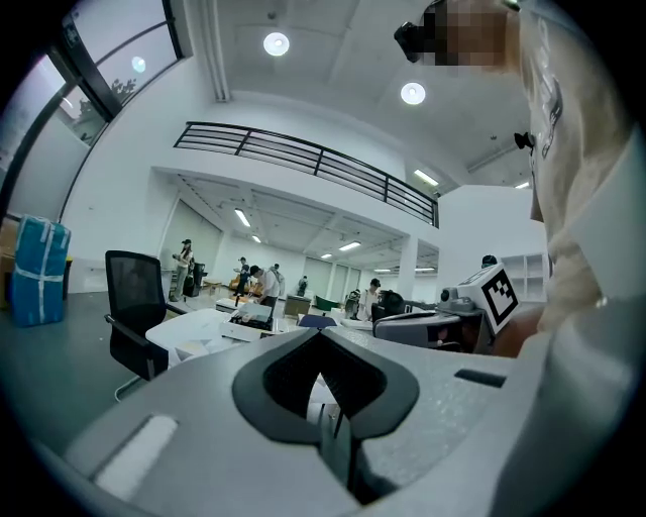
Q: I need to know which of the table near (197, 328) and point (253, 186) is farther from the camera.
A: That's point (253, 186).
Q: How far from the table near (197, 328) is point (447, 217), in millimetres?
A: About 4400 mm, straight-line.
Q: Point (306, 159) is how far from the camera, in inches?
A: 102.0 in from the camera.
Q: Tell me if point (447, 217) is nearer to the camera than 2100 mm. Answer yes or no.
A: No.
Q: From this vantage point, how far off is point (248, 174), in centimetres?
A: 216.7 cm, roughly.
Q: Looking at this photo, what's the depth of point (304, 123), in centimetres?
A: Around 284.6 cm.
